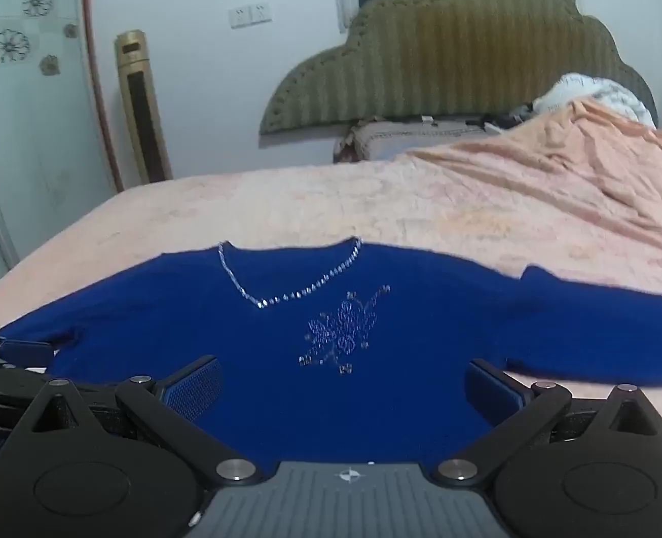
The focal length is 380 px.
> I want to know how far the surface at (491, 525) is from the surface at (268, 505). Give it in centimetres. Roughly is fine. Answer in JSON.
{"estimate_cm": 3}
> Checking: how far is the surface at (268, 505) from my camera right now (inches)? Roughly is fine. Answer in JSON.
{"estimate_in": 2}
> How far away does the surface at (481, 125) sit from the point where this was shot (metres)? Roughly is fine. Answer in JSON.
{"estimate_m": 1.27}
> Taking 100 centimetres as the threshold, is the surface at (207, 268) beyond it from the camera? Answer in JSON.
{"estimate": false}
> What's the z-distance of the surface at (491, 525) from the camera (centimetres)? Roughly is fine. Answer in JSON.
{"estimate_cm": 4}
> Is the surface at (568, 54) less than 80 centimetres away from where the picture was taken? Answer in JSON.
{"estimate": false}
